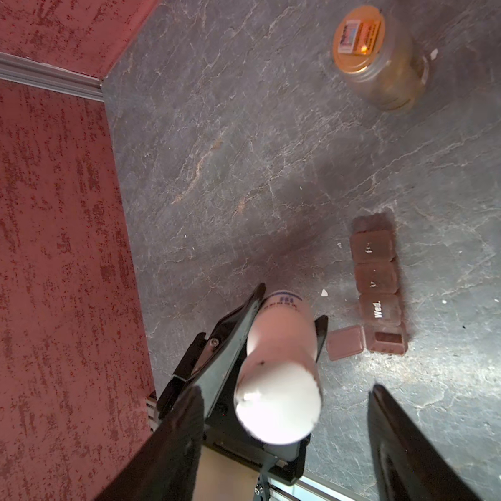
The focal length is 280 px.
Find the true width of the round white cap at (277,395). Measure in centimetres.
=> Maybe 3 centimetres.
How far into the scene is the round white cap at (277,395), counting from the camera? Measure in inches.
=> Depth: 4 inches.
